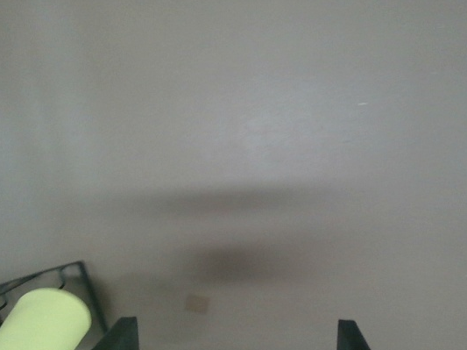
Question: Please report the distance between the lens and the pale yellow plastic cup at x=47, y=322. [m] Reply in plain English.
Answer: It's 0.318 m away.

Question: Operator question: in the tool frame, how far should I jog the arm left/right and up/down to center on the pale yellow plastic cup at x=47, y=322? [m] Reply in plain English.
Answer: The gripper should go 0.192 m left and 0.070 m down.

